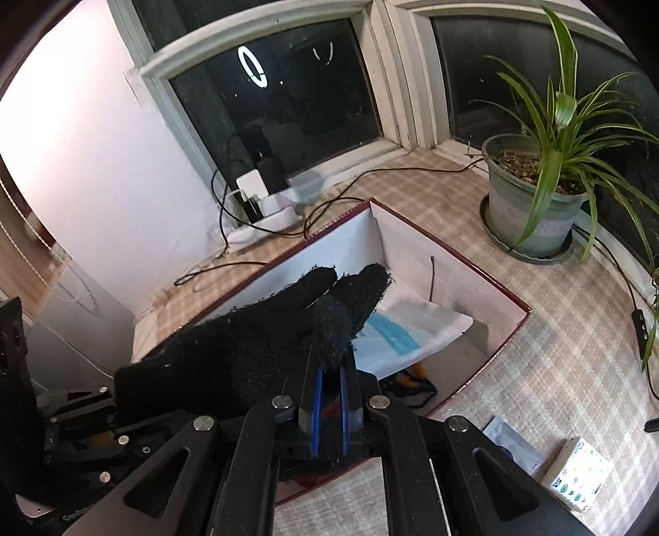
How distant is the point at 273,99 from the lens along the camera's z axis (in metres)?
0.36

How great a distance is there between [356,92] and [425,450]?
56.7 centimetres

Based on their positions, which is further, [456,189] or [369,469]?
[456,189]

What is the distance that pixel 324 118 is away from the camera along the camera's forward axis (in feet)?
1.41

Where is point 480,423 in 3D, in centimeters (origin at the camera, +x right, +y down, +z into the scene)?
(13.8, 12.5, 17.9)

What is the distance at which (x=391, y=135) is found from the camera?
483 mm

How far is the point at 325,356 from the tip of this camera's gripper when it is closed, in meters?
0.03

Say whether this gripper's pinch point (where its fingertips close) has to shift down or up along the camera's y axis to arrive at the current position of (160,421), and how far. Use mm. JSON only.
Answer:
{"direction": "down", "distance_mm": 36}

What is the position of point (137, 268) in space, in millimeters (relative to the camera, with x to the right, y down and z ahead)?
(-366, -34, 382)

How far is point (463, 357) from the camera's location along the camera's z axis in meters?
0.22

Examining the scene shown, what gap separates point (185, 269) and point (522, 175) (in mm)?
569

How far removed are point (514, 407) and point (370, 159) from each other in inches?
19.77

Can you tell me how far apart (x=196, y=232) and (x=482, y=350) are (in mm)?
464

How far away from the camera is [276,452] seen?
5.9 cm

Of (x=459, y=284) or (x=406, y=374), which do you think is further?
(x=406, y=374)

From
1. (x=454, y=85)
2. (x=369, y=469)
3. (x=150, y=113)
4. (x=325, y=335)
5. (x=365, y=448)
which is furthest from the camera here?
(x=454, y=85)

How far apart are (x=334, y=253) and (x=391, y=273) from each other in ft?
0.28

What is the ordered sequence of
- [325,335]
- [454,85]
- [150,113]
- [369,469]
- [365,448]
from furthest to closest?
[454,85]
[150,113]
[369,469]
[325,335]
[365,448]

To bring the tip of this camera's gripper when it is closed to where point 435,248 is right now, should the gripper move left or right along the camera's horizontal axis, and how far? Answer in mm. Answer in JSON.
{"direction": "right", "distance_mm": 86}

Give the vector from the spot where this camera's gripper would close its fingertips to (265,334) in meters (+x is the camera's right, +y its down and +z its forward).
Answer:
(-0.040, -0.008, 0.021)

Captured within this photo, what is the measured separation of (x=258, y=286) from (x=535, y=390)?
0.970 feet

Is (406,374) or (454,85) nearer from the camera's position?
(406,374)

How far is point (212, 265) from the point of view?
436 mm

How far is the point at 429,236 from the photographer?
7.79 inches

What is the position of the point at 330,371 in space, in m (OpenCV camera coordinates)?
(0.000, 0.035, 0.102)

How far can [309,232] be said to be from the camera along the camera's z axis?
1.335 feet

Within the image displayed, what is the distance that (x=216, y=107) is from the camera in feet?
1.07
